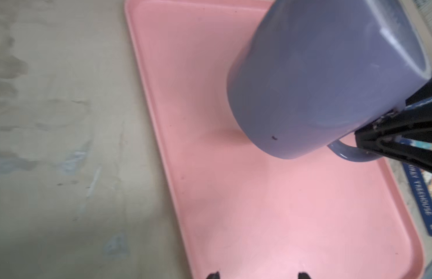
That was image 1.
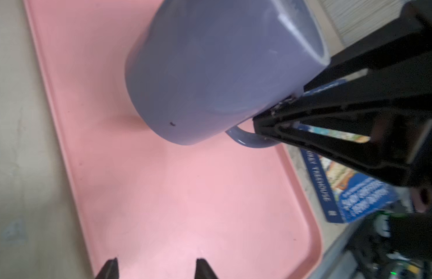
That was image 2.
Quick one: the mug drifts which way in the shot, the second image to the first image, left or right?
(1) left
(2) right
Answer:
2
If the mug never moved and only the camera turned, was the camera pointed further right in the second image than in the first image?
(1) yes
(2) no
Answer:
1
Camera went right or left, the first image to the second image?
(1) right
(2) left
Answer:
1
